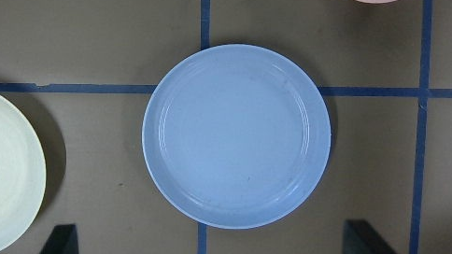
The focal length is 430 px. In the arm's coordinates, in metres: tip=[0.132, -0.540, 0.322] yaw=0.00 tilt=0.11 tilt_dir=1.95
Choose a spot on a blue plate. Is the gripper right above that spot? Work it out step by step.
Blue plate: at (236, 134)
Where the gripper would land: (199, 124)
Error right in the picture ≈ 0.041 m
Error up in the picture ≈ -0.012 m
Picture right, in the arm's axes = (cos(yaw), sin(yaw)) = (cos(0.00), sin(0.00)) = (1.000, 0.000)
Picture up, in the arm's axes = (-sin(yaw), cos(yaw)) = (0.000, 1.000)
Move = error right · picture right + error up · picture up = 0.041 · (1.000, 0.000) + (-0.012) · (0.000, 1.000) = (0.041, -0.012) m
Target = tip + move = (0.132, -0.540) + (0.041, -0.012) = (0.173, -0.552) m
Length of the move = √(0.041² + (-0.012)²) = 0.043 m
Lined up (within 0.02 m)? 0.043 ≥ 0.02, so no
